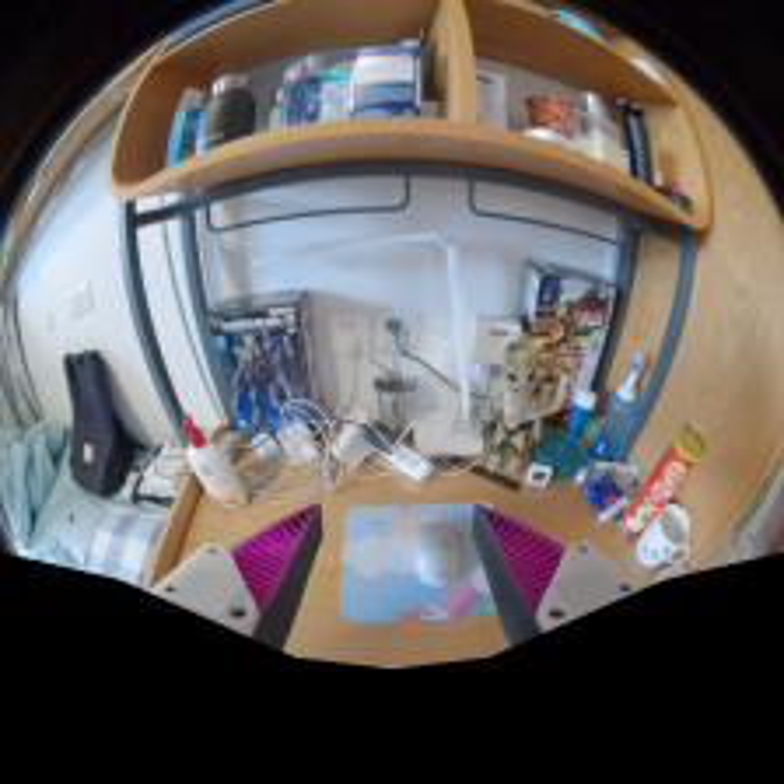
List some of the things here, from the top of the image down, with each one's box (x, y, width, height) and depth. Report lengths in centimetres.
1. blue robot figure: [231, 329, 63, 105]; 54.6 cm
2. white bottle with red cap: [182, 413, 66, 95]; 42.2 cm
3. white power strip: [382, 444, 52, 36]; 53.9 cm
4. blue snack package: [581, 472, 49, 50]; 45.4 cm
5. blue mouse pad: [340, 500, 154, 123]; 39.0 cm
6. white computer mouse: [413, 522, 45, 66]; 38.9 cm

